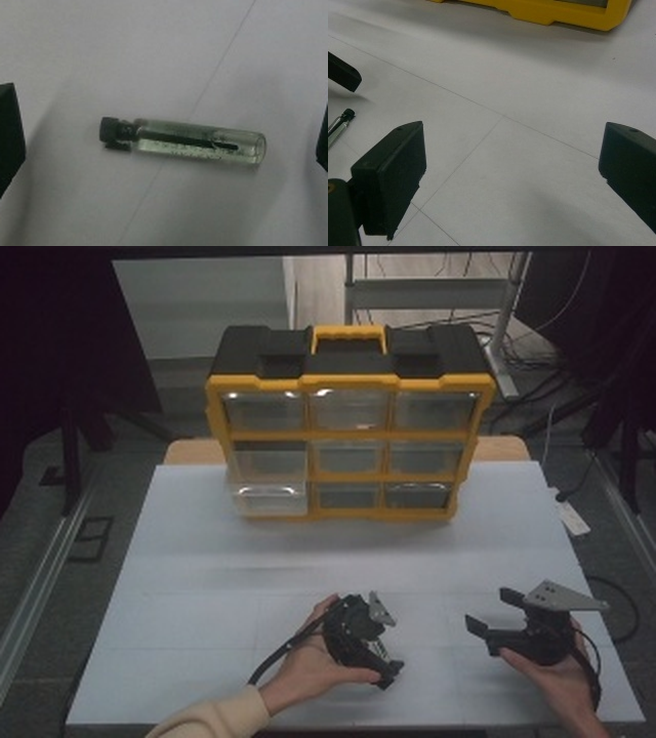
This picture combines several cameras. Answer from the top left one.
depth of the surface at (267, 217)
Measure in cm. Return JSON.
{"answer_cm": 10.8}
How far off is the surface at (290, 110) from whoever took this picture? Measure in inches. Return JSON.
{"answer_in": 4.6}
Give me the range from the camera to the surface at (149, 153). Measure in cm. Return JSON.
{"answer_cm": 10.9}
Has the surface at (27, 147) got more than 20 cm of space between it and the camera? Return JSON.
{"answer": false}
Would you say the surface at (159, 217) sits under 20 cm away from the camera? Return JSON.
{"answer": true}
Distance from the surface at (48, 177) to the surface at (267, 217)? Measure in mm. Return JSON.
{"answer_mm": 73}
